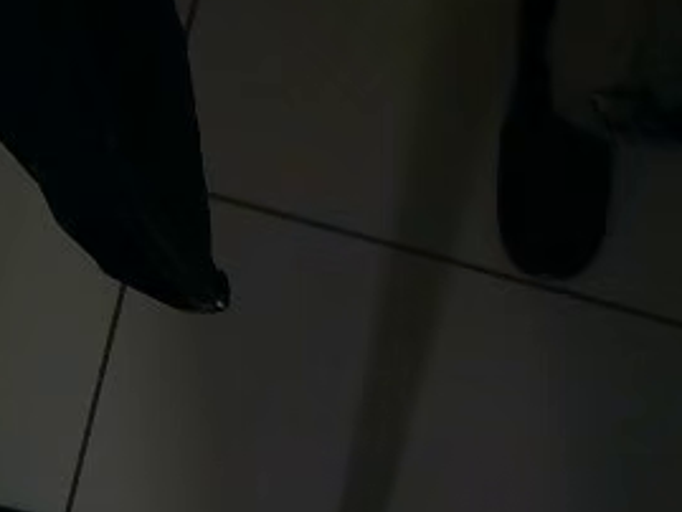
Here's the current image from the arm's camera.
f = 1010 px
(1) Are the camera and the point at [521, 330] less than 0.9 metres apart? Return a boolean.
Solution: True
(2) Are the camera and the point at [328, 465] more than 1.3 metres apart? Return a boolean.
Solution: False
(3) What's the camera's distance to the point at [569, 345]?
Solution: 0.632 metres.
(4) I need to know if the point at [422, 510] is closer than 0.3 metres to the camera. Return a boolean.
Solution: False
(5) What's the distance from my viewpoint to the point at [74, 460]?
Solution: 0.663 metres.
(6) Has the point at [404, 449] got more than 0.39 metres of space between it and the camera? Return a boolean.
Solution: True
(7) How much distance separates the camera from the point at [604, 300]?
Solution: 0.632 metres.
